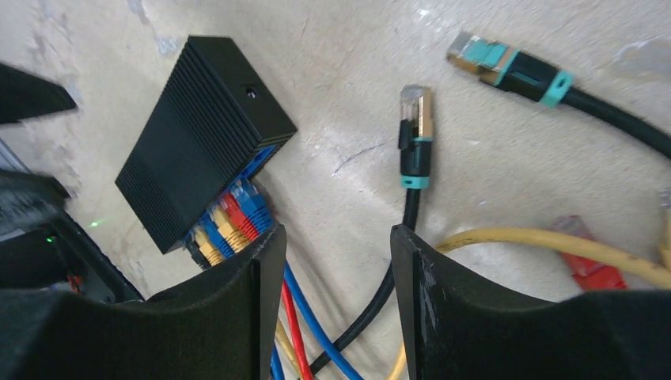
Which lies at the greater depth: pixel column 388, row 312 or pixel column 94, row 323? Reply in plain English.
=> Farther: pixel column 388, row 312
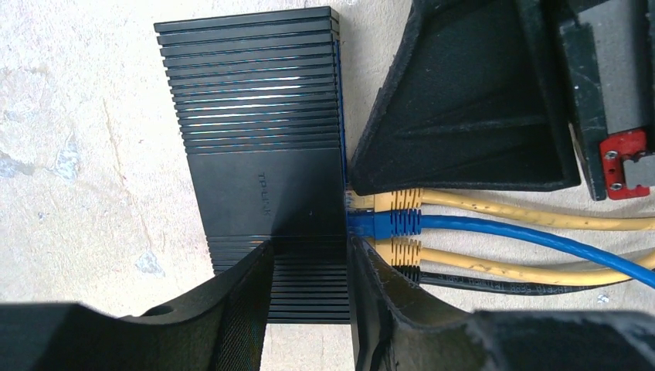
Which lies at the greater depth: pixel column 407, row 188 or pixel column 337, row 351? Reply in plain English.
=> Farther: pixel column 337, row 351
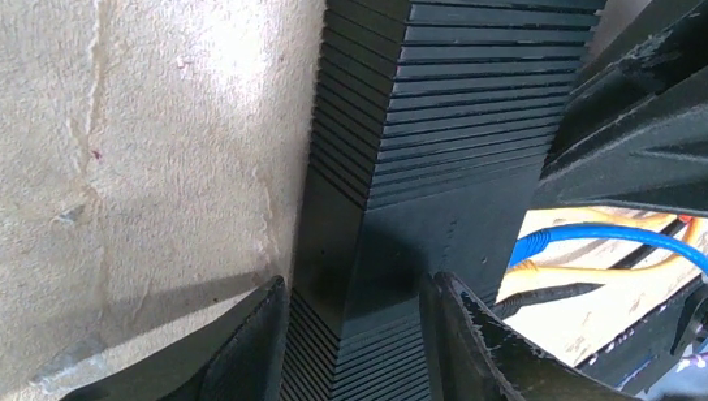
Which lies at the greater depth: pixel column 309, row 246 or pixel column 155, row 151? Reply in plain English.
=> Farther: pixel column 309, row 246
